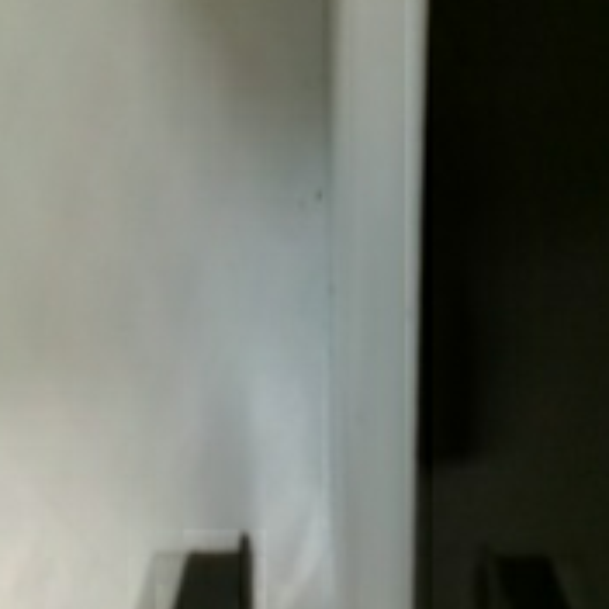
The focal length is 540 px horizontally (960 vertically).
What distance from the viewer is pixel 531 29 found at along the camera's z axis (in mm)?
81

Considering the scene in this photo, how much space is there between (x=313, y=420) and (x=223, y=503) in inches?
0.60

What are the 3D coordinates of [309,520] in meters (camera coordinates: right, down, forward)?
(0.001, 0.018, 0.083)

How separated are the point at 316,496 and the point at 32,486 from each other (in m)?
0.043

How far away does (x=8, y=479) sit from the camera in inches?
3.37

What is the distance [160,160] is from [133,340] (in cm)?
1.5

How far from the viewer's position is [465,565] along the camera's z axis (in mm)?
87

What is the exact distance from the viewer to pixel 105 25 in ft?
0.250

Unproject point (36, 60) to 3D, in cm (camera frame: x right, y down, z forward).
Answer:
(-3.7, -1.9, 7.7)

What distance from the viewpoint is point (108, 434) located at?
0.079 m

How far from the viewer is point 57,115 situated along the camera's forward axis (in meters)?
0.078

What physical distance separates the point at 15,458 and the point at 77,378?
0.049 feet

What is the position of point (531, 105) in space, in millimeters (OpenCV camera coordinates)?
(35, -17, 84)

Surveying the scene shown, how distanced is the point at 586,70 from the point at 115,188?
0.072 m

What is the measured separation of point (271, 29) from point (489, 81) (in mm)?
33

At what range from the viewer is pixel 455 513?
0.086 m

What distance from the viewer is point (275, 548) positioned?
84mm

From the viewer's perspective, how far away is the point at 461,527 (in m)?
0.086
